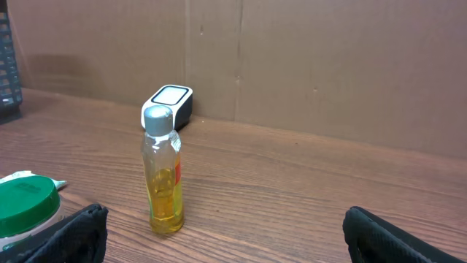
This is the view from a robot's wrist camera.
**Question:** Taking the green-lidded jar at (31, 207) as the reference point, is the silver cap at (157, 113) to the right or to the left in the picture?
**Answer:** Right.

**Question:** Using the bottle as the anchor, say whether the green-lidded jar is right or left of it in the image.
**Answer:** Left.

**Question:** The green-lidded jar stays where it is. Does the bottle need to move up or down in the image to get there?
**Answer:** Down.

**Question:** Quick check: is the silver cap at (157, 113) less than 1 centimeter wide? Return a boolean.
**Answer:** False

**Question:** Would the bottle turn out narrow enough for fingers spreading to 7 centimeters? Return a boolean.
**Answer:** True

